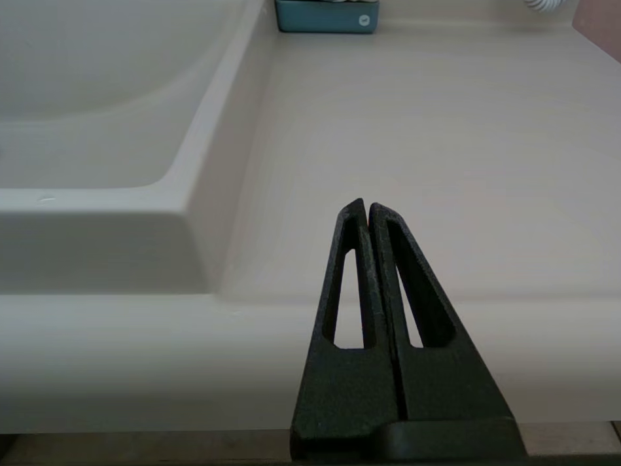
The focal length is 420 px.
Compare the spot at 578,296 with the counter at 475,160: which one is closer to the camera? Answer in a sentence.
From the camera's viewpoint, the closer of the spot at 578,296 and the counter at 475,160 is the spot at 578,296.
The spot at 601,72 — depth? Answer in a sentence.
The spot at 601,72 sits 429 mm from the camera.
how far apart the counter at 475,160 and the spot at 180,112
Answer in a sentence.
The real-world distance between the counter at 475,160 and the spot at 180,112 is approximately 296 mm.
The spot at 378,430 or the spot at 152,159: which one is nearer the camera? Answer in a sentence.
Of the spot at 378,430 and the spot at 152,159, the one in front from the camera's view is the spot at 378,430.
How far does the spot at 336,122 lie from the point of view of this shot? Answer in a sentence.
Relative to the camera, the spot at 336,122 sits at a depth of 365 mm.
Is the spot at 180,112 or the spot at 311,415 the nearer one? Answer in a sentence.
From the camera's viewpoint, the closer of the spot at 180,112 and the spot at 311,415 is the spot at 311,415.
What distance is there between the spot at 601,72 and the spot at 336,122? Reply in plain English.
Straight-line distance, the spot at 601,72 to the spot at 336,122: 309 mm.
